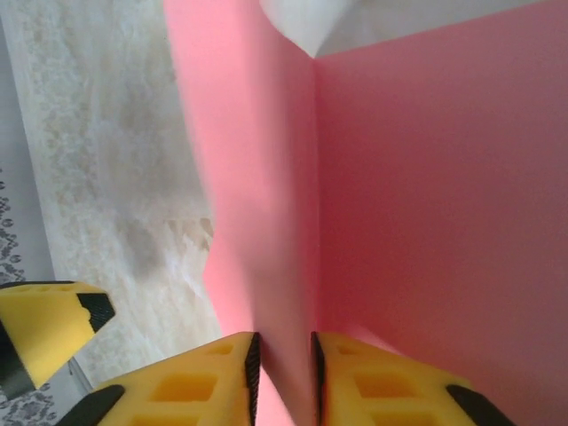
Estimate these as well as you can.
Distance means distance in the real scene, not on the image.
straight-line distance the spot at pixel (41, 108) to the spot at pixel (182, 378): 43.8 cm
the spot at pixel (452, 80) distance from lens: 7.3 cm
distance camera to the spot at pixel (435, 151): 7.9 cm
